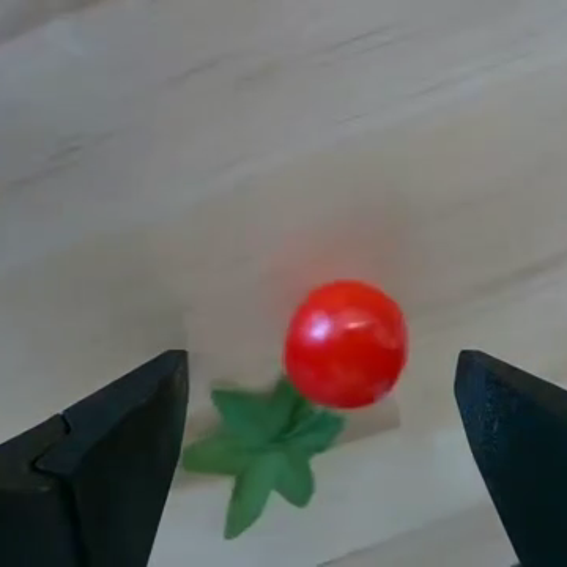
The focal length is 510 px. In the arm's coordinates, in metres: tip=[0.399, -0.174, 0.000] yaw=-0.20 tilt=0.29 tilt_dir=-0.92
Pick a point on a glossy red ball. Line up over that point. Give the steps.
Glossy red ball: at (344, 352)
Spot straight below the gripper: (334, 377)
Gap right in the picture ≈ -0.001 m
Gap up in the picture ≈ 0.014 m
Picture right, in the arm's axes = (cos(yaw), sin(yaw)) = (cos(-0.20), sin(-0.20)) = (0.980, -0.199)
Picture up, in the arm's axes = (-sin(yaw), cos(yaw)) = (0.199, 0.980)
Move = gap right × picture right + gap up × picture up = -0.001 × (0.980, -0.199) + 0.014 × (0.199, 0.980) = (0.002, 0.014) m
Goal = tip + move = (0.399, -0.174) + (0.002, 0.014) = (0.401, -0.160) m
Length of the move = √(0.002² + 0.014²) = 0.014 m
Lined up before the move (within 0.02 m)? 0.014 < 0.02, so yes
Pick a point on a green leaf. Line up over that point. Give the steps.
Green leaf: at (295, 479)
Spot straight below the gripper: (334, 377)
Gap right in the picture ≈ -0.007 m
Gap up in the picture ≈ -0.038 m
Picture right, in the arm's axes = (cos(yaw), sin(yaw)) = (cos(-0.20), sin(-0.20)) = (0.980, -0.199)
Picture up, in the arm's axes = (-sin(yaw), cos(yaw)) = (0.199, 0.980)
Move = gap right × picture right + gap up × picture up = -0.007 × (0.980, -0.199) + (-0.038) × (0.199, 0.980) = (-0.014, -0.036) m
Goal = tip + move = (0.399, -0.174) + (-0.014, -0.036) = (0.385, -0.210) m
Length of the move = √((-0.014)² + (-0.036)²) = 0.039 m
Lined up before the move (within 0.02 m)? 0.039 ≥ 0.02, so no
